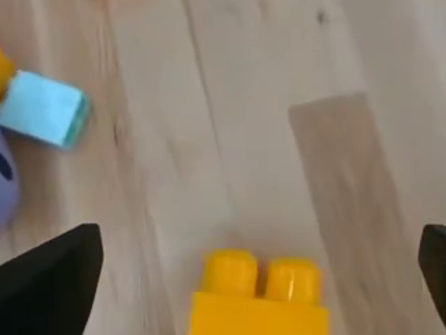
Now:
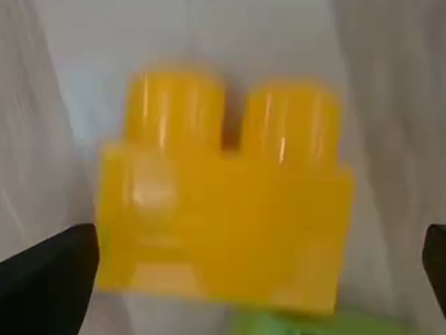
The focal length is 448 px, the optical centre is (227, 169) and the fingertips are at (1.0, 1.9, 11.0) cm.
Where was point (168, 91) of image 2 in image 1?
[228, 265]
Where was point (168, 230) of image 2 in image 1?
out of view
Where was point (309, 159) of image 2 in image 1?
[304, 301]
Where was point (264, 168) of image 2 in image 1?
[280, 306]
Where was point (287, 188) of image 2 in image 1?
[292, 317]
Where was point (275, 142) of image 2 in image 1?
[286, 291]
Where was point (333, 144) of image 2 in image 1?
[318, 292]
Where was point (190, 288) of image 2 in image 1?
out of view
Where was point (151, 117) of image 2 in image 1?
[218, 279]
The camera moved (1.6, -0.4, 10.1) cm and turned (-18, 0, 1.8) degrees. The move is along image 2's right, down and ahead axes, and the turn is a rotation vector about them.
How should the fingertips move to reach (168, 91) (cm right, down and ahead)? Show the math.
Same point in image 1: (228, 265)
Lens distortion: small
Corrected for the turn = (228, 265) rotated by (18, 0, -1.8) degrees = (229, 123)
Parallax in x = 229 − 168 = 61 px
Pixels from centre = 229 − 227 = 2 px
Depth = (focal length × move right − pixels from centre × move ahead) / parallax = (448 × 1.6 − 2 × 10.1) / 61 = (716.8 − 20.2) / 61 = 696.6 / 61 = 11.4 cm
Right of the camera = (x − centre x) × depth / focal length = (168 − 227) × 11.4 / 448 = -1.5 cm
Down from the camera = (y − centre y) × depth / focal length = (91 − 169) × 11.4 / 448 = -2.0 cm
Offset = (right, down, depth) − fingertips = (-1.5, -2.0, 11.4) − (1.0, 1.9, 11.0) = (-2.5, -3.9, 0.4) cm
Between the fingers? no
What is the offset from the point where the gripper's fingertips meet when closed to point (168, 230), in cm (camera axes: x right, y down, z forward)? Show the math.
Same point in image 1: out of view, so can't triangulate
Estimated depth ≈ 10.9 cm
Right of the camera = (x − centre x) × depth / focal length = (168 − 227) × 10.9 / 448 = -1.4 cm
Down from the camera = (y − centre y) × depth / focal length = (230 − 169) × 10.9 / 448 = 1.5 cm
Offset = (right, down, depth) − fingertips = (-1.4, 1.5, 10.9) − (1.0, 1.9, 11.0) = (-2.4, -0.4, -0.1) cm
Between the fingers? maybe
